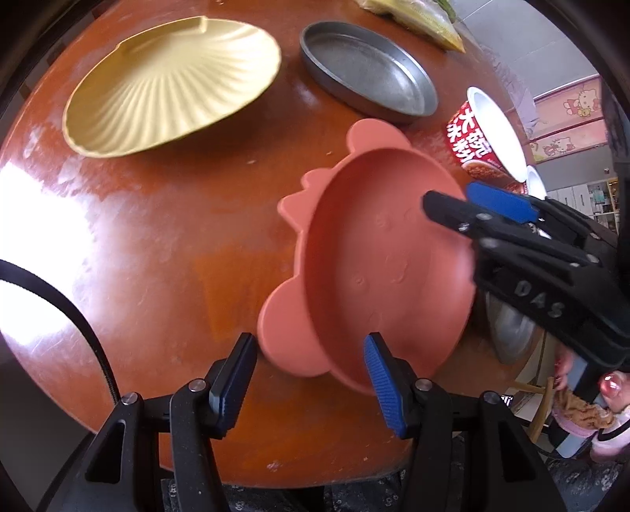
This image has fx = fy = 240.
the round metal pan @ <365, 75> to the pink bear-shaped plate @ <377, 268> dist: 7.1 inches
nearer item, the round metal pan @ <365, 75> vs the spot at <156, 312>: the spot at <156, 312>
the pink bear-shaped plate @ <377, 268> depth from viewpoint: 5.9 inches
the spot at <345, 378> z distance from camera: 4.3 inches
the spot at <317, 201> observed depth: 4.4 inches
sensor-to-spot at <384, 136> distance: 5.1 inches
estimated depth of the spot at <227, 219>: 4.9 inches
